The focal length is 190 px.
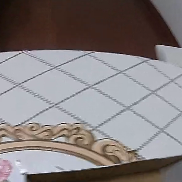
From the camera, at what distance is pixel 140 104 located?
0.939 ft

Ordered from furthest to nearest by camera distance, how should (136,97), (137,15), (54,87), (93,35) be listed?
(137,15)
(93,35)
(136,97)
(54,87)

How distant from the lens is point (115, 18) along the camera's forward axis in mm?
1210

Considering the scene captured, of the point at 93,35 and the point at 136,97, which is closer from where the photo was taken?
the point at 136,97

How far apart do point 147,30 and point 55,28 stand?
615mm

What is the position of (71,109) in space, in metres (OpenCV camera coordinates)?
(-0.027, 0.025, 0.255)

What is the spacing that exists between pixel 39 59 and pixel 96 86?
10.1 cm

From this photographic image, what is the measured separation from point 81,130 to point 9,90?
0.386 feet

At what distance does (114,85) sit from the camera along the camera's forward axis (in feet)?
0.966

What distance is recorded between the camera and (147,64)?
0.341 meters

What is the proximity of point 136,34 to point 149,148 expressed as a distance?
3.422 feet

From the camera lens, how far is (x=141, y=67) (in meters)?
0.332

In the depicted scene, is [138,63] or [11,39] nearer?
[138,63]

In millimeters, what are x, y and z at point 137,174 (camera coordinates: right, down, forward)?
(61, 105, 220)

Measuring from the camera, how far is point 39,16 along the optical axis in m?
1.069

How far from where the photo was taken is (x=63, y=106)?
0.835 ft

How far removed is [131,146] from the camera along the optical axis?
243 mm
